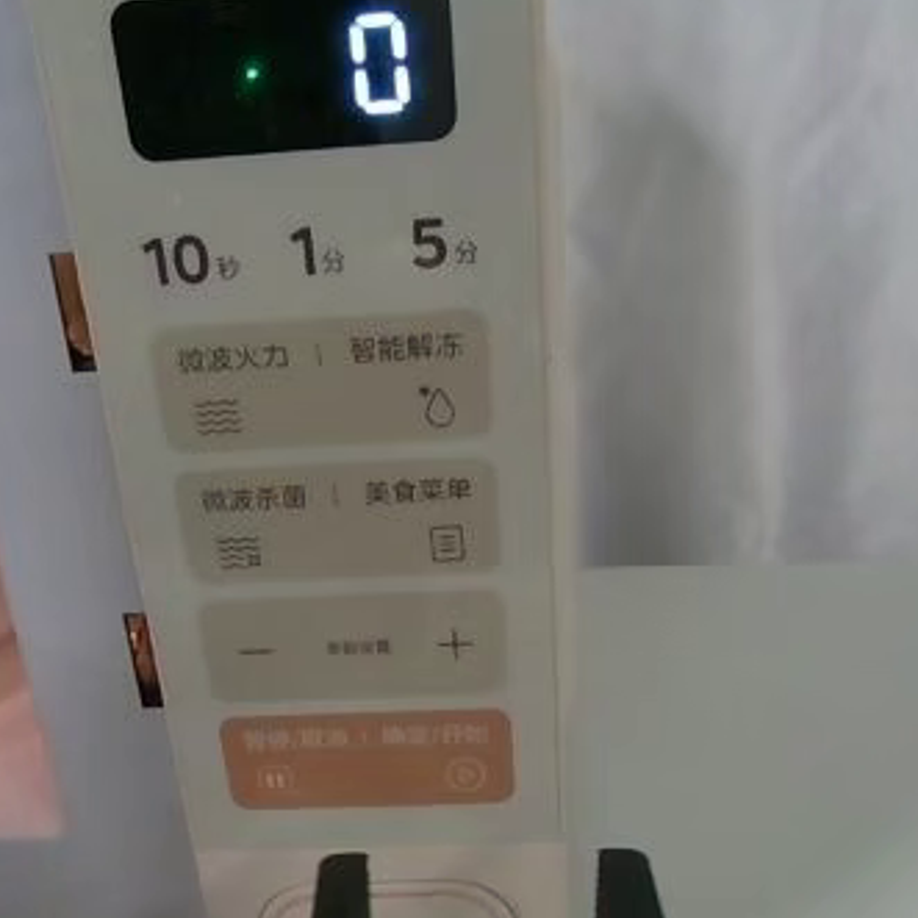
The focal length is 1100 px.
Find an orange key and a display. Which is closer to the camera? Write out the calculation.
Orange key: at (367, 755), depth ≈ 22.1 cm
Display: at (281, 67), depth ≈ 16.9 cm
Depths: 16.9 < 22.1
Answer: display
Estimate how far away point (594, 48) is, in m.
0.481
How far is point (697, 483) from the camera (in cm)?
55.1
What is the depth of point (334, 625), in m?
0.210
